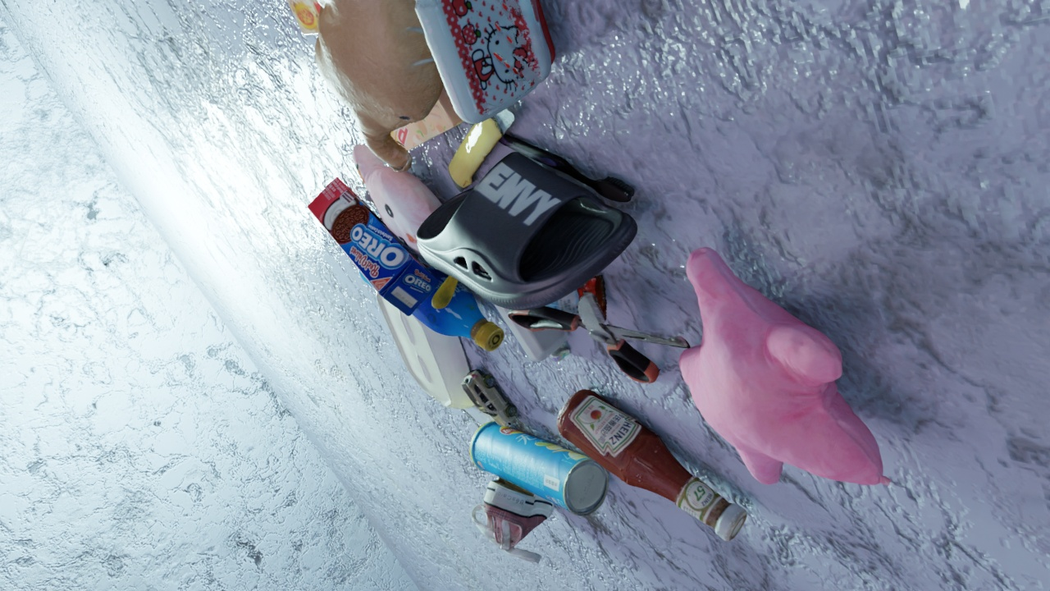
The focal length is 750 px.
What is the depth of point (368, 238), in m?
0.84
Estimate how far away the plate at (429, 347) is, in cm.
106.4
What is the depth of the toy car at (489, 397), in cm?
100.5
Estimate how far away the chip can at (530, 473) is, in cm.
96.9
